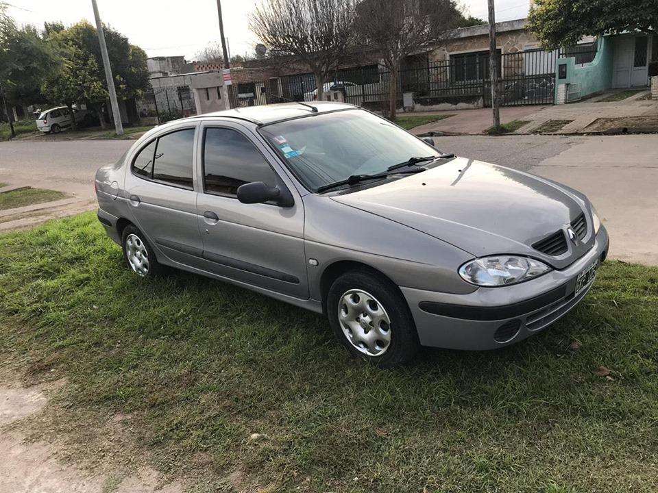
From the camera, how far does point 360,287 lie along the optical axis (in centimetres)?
333

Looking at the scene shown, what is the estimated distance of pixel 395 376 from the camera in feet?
10.9

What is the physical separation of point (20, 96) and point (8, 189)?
28298mm

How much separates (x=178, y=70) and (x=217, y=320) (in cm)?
4720

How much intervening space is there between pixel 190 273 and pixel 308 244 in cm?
227

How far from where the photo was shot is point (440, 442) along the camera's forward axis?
2781 millimetres

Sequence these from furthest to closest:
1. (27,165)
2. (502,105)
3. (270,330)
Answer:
(502,105), (27,165), (270,330)

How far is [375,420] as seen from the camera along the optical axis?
3014mm

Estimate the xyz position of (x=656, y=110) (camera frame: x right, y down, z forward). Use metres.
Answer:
(9.05, -3.76, 15.26)

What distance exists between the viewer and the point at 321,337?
12.9 ft

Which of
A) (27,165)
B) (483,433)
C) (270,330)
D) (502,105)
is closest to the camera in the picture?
(483,433)

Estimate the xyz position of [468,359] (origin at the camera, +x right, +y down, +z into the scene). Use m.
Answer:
(0.88, 0.71, 3.47)

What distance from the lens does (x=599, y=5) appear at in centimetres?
1700

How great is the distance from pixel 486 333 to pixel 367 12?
1810 centimetres

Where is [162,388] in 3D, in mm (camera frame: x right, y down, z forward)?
(-1074, 919, 3572)

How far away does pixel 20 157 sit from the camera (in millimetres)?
22141

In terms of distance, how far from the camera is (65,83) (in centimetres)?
3098

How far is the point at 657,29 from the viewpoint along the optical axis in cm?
1421

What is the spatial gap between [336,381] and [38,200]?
31.5ft

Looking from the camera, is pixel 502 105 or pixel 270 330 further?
pixel 502 105

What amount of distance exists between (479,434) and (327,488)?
821mm

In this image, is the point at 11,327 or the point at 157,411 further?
the point at 11,327
